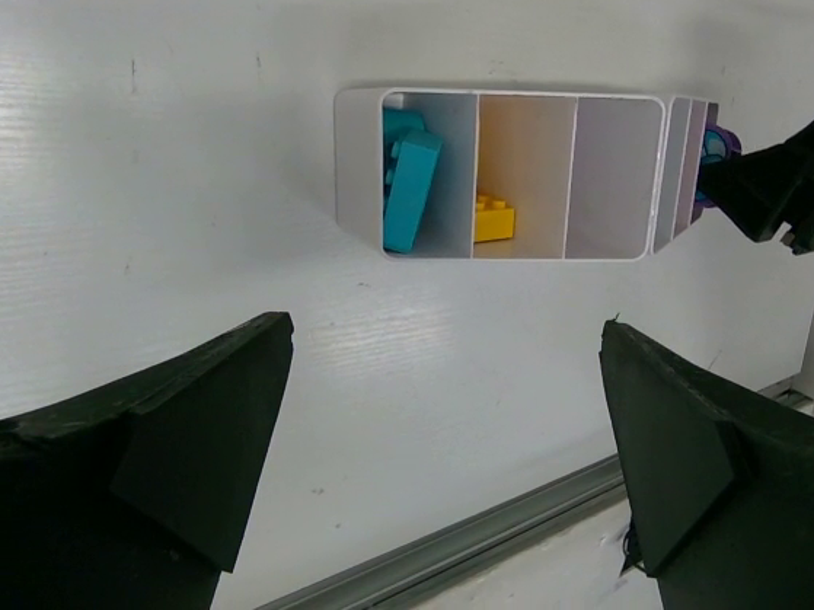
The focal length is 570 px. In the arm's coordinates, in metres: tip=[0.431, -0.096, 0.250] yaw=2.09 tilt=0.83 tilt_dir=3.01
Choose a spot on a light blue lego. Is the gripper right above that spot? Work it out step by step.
Light blue lego: at (412, 157)
Where the gripper would land: (238, 209)
Offset right in the image ≈ 0.073 m
Offset up in the image ≈ 0.032 m
Image right, in the arm's axes = (cos(yaw), sin(yaw)) = (cos(2.09), sin(2.09)) = (-0.496, 0.868)
Image up, in the arm's axes = (-sin(yaw), cos(yaw)) = (-0.868, -0.496)
Move = offset right × image right + offset up × image up = 0.073 × (-0.496, 0.868) + 0.032 × (-0.868, -0.496) = (-0.064, 0.047) m
Goal = tip + move = (0.431, -0.096) + (-0.064, 0.047) = (0.367, -0.049) m
Length of the move = √((-0.064)² + 0.047²) = 0.079 m
Lined up (within 0.02 m)? 0.079 ≥ 0.02, so no
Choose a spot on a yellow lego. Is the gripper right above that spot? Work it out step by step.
Yellow lego: at (492, 213)
Where the gripper would land: (238, 209)
Offset right in the image ≈ 0.137 m
Offset up in the image ≈ -0.006 m
Image right, in the arm's axes = (cos(yaw), sin(yaw)) = (cos(2.09), sin(2.09)) = (-0.496, 0.868)
Image up, in the arm's axes = (-sin(yaw), cos(yaw)) = (-0.868, -0.496)
Move = offset right × image right + offset up × image up = 0.137 × (-0.496, 0.868) + (-0.006) × (-0.868, -0.496) = (-0.063, 0.122) m
Goal = tip + move = (0.431, -0.096) + (-0.063, 0.122) = (0.368, 0.026) m
Length of the move = √((-0.063)² + 0.122²) = 0.137 m
Lined up (within 0.02 m)? 0.137 ≥ 0.02, so no
